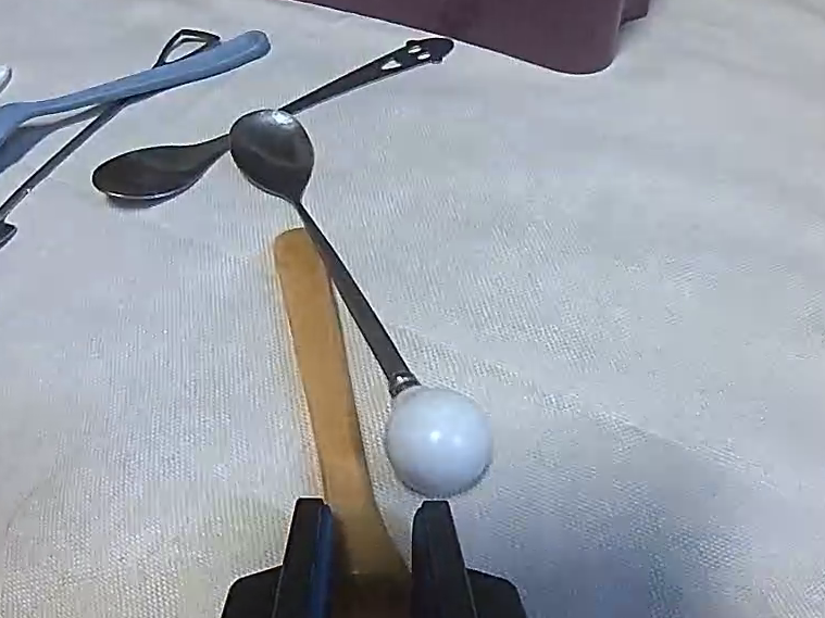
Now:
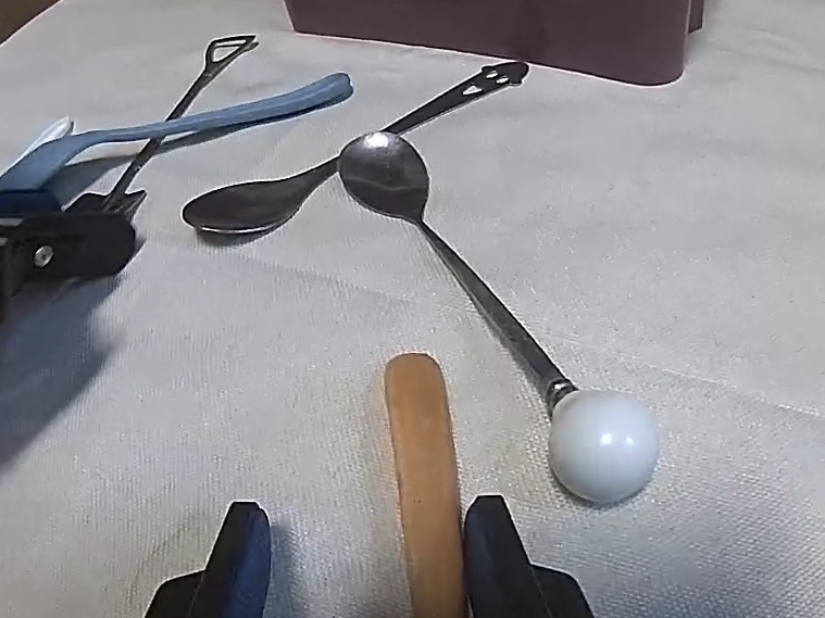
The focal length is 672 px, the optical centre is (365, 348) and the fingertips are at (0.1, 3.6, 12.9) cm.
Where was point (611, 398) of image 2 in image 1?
[448, 396]
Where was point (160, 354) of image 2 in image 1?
[54, 308]
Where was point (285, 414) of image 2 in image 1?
[153, 375]
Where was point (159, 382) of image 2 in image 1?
[51, 336]
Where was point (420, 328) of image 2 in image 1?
[282, 308]
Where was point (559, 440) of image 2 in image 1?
[392, 430]
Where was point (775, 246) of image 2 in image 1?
[663, 257]
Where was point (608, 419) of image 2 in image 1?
[439, 417]
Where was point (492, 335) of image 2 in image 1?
[348, 321]
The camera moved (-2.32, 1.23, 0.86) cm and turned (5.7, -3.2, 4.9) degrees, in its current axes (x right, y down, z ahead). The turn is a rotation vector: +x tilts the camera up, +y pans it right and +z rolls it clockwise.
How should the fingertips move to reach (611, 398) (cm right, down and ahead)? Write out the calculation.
Match in image 1: (448, 396)
Lens distortion: too large to triangulate
Estimated depth ≈ 12.3 cm
Right of the camera ≈ 4.7 cm
Down from the camera ≈ 1.0 cm
From the fingertips = (right, down, depth) − fingertips = (4.7, 1.0, 12.3) − (0.1, 3.6, 12.9) = (4.6, -2.6, -0.6) cm
Would the fingertips close on that exact spot? no
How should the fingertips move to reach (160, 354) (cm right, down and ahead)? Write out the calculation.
Match in image 1: (54, 308)
Lens distortion: too large to triangulate
Estimated depth ≈ 16.9 cm
Right of the camera ≈ -5.3 cm
Down from the camera ≈ 0.2 cm
From the fingertips = (right, down, depth) − fingertips = (-5.3, 0.2, 16.9) − (0.1, 3.6, 12.9) = (-5.4, -3.4, 4.0) cm
Would the fingertips close on that exact spot? no
